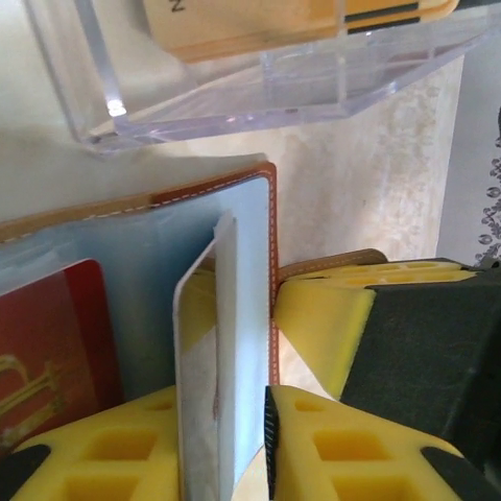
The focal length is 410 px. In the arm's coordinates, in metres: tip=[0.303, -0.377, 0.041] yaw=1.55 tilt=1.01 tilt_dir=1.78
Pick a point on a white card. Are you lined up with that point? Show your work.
White card: at (199, 334)
Going straight down, the gripper lands at: (225, 399)
Offset right in the image ≈ -0.010 m
Offset up in the image ≈ 0.021 m
Image right, in the arm's axes = (cos(yaw), sin(yaw)) = (cos(1.55), sin(1.55)) = (0.021, 1.000)
Image up, in the arm's axes = (-sin(yaw), cos(yaw)) = (-1.000, 0.021)
Move = offset right · image right + offset up · image up = -0.010 · (0.021, 1.000) + 0.021 · (-1.000, 0.021) = (-0.021, -0.010) m
New position = tip + move = (0.303, -0.377) + (-0.021, -0.010) = (0.282, -0.387) m
Distance to move = √((-0.021)² + (-0.010)²) = 0.023 m
Lined up (within 0.02 m)? 0.023 ≥ 0.02, so no
